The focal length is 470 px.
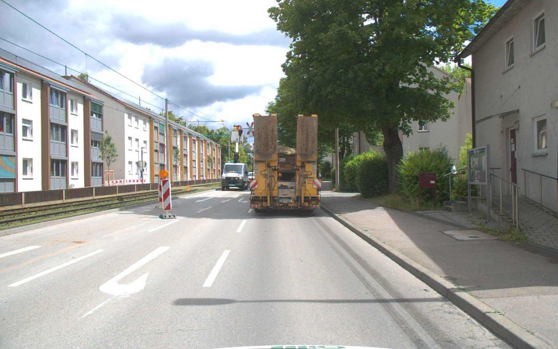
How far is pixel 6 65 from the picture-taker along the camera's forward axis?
3104 cm

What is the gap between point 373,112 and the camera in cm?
2136

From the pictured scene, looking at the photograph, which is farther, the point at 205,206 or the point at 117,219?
the point at 205,206

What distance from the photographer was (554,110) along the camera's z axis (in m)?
12.3

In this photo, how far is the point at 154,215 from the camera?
56.7 feet

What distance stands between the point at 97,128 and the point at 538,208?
40.1 m

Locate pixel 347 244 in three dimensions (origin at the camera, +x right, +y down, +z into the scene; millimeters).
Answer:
(1390, 1512, 10192)

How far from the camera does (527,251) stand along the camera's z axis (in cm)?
816

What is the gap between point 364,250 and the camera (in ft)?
31.4

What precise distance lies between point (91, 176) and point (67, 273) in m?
37.5

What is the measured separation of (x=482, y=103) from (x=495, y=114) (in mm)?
1637

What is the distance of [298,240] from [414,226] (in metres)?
3.30

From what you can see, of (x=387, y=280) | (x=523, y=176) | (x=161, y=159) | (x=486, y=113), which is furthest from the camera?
(x=161, y=159)

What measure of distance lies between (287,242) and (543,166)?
774cm

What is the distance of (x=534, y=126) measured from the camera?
13594 millimetres

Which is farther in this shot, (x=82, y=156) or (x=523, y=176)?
(x=82, y=156)

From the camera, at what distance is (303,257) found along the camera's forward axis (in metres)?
8.66

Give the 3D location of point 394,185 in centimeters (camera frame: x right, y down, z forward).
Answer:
(536, 66, 2260)

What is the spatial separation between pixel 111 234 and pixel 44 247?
2.17 meters

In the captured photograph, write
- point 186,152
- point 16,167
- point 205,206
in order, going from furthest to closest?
point 186,152 → point 16,167 → point 205,206

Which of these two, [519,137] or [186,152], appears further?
[186,152]

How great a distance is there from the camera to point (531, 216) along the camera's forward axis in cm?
1116

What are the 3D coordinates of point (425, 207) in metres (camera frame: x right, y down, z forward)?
(4.99, 1.18, 16.46)
